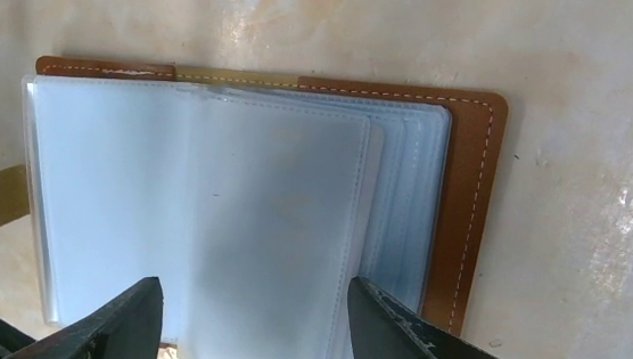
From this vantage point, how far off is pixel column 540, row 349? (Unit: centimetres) Approximately 14.6cm
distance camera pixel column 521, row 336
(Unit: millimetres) Approximately 147mm
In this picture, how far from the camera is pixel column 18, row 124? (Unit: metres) Approximately 0.193m
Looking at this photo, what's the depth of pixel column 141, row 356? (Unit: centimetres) Approximately 11.5cm
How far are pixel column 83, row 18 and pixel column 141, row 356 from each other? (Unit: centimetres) Approximately 12.5cm
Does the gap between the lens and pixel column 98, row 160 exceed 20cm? No
